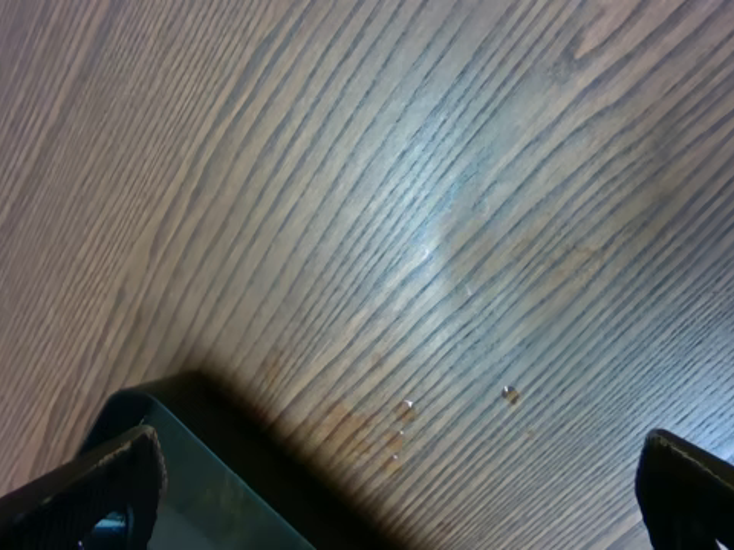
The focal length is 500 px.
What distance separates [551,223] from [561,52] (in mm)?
71

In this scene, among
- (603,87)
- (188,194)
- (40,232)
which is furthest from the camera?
(40,232)

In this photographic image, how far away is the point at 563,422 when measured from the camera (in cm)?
22.9

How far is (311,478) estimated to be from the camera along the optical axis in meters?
0.280

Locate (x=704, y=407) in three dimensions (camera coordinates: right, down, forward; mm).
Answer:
(148, 58, 207)

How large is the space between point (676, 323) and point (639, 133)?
0.082 metres

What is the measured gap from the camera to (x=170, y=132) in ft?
0.886

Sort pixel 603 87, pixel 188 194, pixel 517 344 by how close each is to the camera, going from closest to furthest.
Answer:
pixel 603 87 → pixel 517 344 → pixel 188 194

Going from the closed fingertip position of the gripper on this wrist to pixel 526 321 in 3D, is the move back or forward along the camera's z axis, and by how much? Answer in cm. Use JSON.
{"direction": "forward", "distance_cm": 13.1}

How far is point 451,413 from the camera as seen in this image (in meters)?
0.248

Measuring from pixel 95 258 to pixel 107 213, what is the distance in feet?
0.100

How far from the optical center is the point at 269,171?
0.255 m

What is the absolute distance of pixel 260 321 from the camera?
0.275 m

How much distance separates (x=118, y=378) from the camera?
1.041ft

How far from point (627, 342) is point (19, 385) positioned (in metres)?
0.379

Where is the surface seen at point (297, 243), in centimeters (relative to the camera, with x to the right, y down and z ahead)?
(-3.5, -1.6, 25.8)

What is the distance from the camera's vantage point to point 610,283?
0.210 m

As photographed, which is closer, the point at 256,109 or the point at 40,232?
the point at 256,109

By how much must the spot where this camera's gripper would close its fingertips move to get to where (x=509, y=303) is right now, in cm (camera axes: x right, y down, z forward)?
(6.1, -2.1, 13.2)

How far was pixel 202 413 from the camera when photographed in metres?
0.265

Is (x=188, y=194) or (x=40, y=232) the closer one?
(x=188, y=194)

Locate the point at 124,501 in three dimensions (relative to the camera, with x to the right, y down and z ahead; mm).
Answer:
(-40, 38, 85)

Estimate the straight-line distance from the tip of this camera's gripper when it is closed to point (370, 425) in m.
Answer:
0.176

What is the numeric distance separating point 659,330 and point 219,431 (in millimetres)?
219

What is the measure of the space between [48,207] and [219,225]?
119mm

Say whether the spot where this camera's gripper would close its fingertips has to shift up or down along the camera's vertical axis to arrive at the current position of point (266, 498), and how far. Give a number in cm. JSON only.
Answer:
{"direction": "down", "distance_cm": 7.5}
